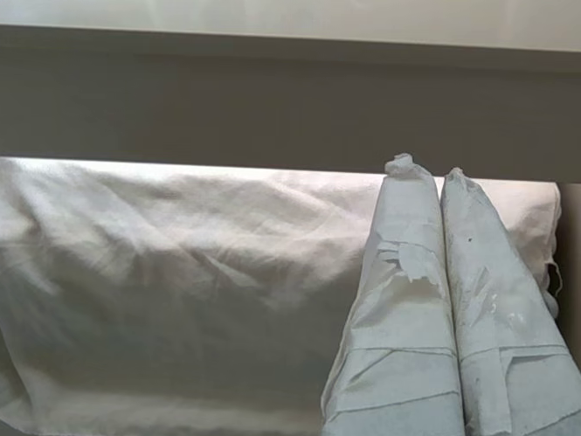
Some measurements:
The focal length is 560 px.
camera range to the draped cloth at column 178, row 298: 70 cm
nearest to cam (the point at column 176, row 75|the point at column 244, row 365): the point at column 176, row 75
the point at column 276, row 65 z-depth: 36 cm
closest between the point at column 3, row 20 and the point at column 290, row 308: the point at column 3, row 20
distance from camera to the point at column 552, row 100: 34 cm
the point at column 250, row 3 range from camera: 39 cm
distance between the draped cloth at column 178, row 298 and the point at column 244, row 365: 11 cm
the point at column 290, row 308 / the point at column 3, row 20 distance: 40 cm
